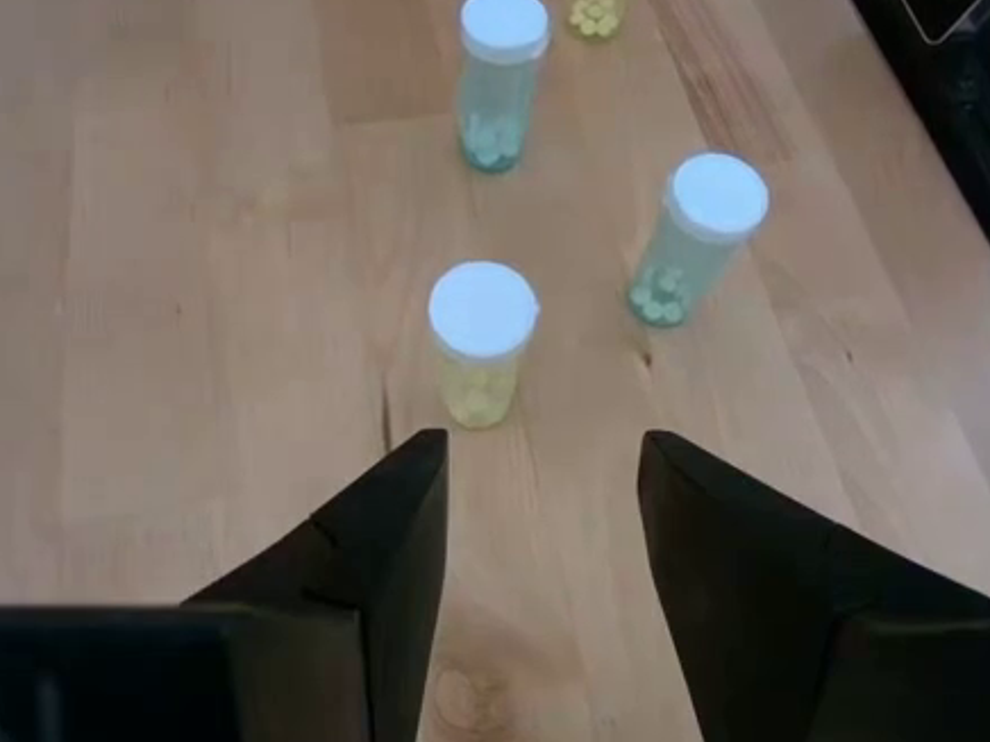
What left-right shift would put the TCP in line with the yellow-tinted bottle at pixel (487,341) (inches)?
0.3 left

How far ahead of the fingertips is the yellow-tinted bottle at pixel (487,341), measured along the gripper's pointing direction (inches)? Leave out the unit.
3.0

